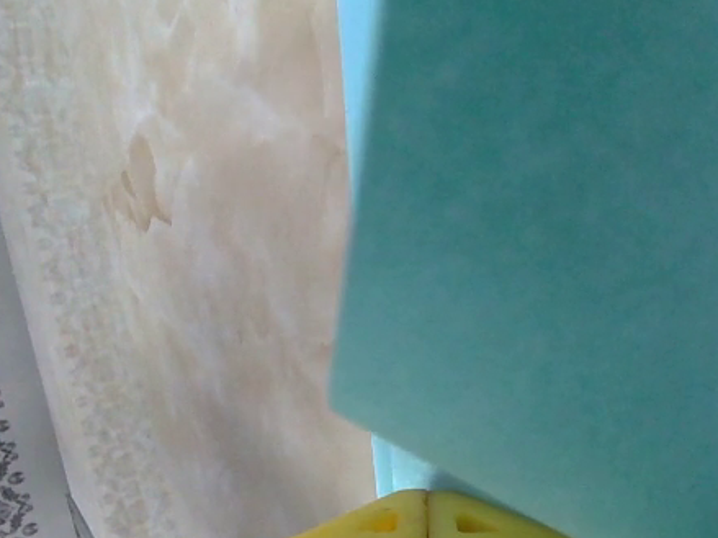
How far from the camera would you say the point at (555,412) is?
Approximately 6.9 cm.
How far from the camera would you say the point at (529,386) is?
Approximately 7.1 cm.
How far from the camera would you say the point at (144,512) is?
Approximately 32.8 cm.
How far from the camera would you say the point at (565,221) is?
Approximately 6.3 cm.
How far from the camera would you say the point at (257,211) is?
Approximately 13.1 cm.
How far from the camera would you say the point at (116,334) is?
Approximately 28.4 cm.
